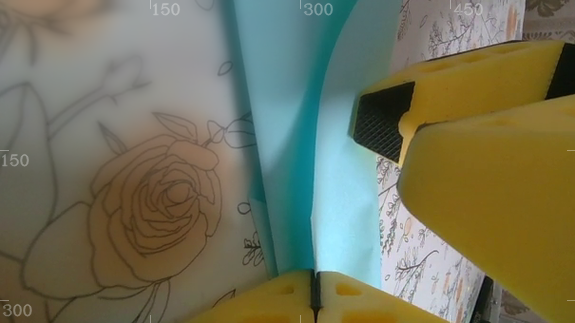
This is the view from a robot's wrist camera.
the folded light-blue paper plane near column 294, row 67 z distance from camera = 8.5 centimeters.
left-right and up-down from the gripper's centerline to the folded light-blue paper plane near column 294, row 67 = Left: 0.5 centimeters, up: 5.3 centimeters.
